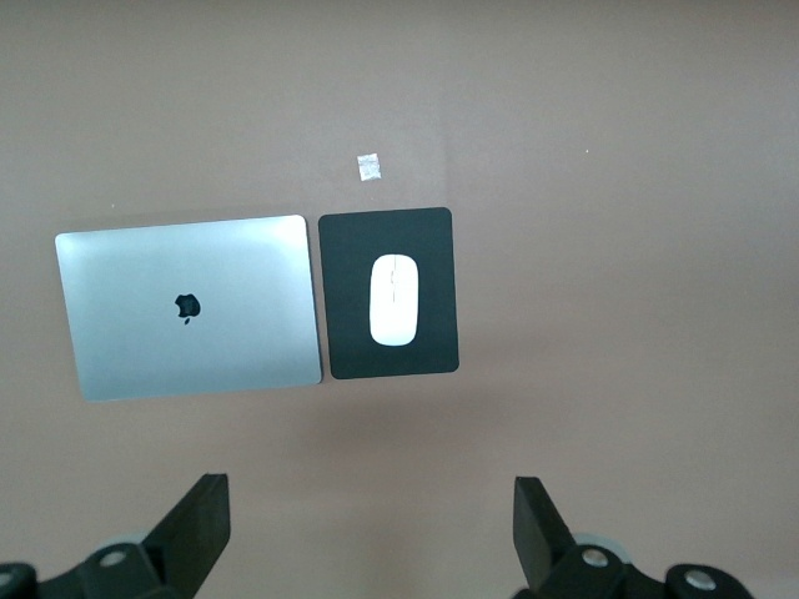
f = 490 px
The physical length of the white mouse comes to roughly one hundred thirteen millimetres.
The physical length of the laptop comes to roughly three hundred three millimetres.
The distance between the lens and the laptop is five hundred ninety-three millimetres.
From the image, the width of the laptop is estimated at two hundred ten millimetres.
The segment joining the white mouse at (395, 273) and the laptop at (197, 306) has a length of two hundred forty-six millimetres.
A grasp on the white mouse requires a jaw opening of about fifty-nine millimetres.
